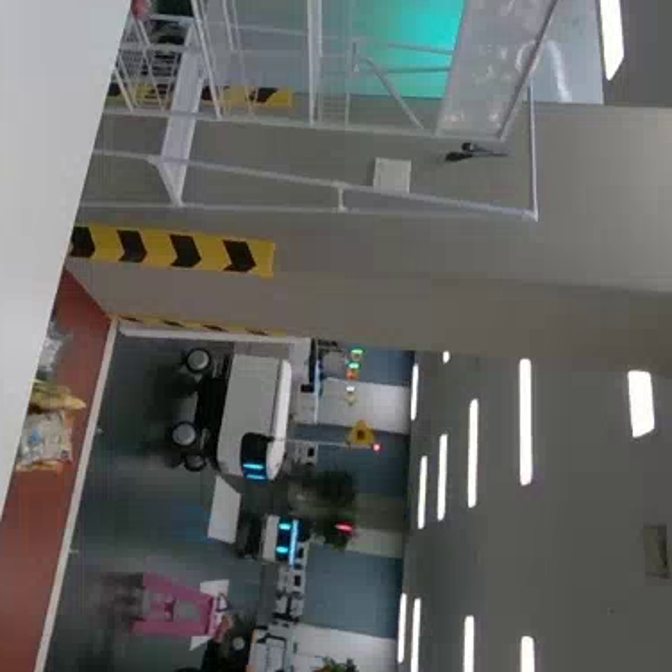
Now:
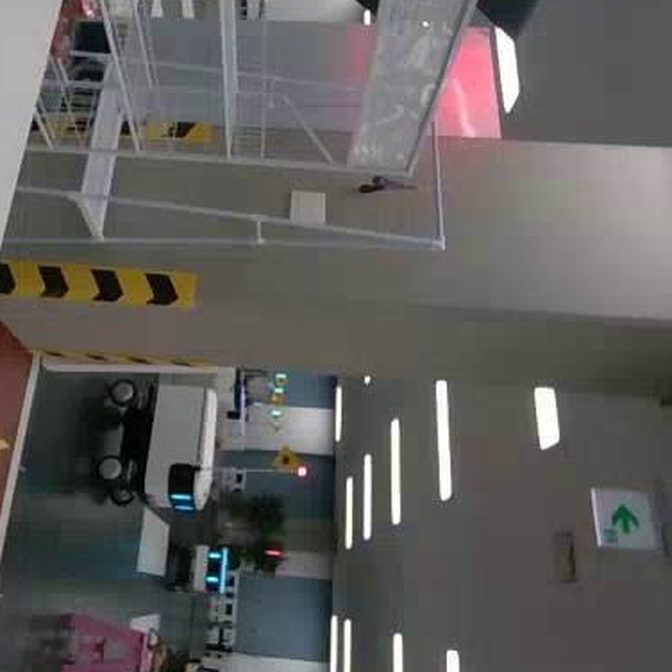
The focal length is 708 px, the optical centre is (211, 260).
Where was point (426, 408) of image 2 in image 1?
[508, 388]
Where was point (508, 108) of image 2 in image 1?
[611, 71]
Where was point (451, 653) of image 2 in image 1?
[526, 639]
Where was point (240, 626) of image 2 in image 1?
[308, 597]
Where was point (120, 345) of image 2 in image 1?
[196, 312]
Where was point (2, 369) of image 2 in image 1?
[80, 331]
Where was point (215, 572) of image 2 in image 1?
[285, 543]
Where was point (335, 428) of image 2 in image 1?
[410, 406]
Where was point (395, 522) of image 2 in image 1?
[471, 504]
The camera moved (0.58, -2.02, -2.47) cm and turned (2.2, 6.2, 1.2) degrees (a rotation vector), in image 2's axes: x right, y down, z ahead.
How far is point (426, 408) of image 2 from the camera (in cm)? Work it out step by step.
Match in image 1: (508, 388)
Lens distortion: small
With the camera's turn undone = (508, 388) rotated by (-2.2, -6.2, -1.2) degrees = (426, 406)
Parallax in y = 406 - 408 = -2 px, too small to triangulate
Depth by eye ~ 720.1 cm
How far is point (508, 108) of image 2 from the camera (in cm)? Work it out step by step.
Match in image 1: (611, 71)
Lens distortion: small
With the camera's turn undone = (611, 71) rotated by (-2.2, -6.2, -1.2) degrees = (509, 102)
Parallax in y = 102 - 108 = -6 px, too small to triangulate
Depth by eye ~ 522.2 cm
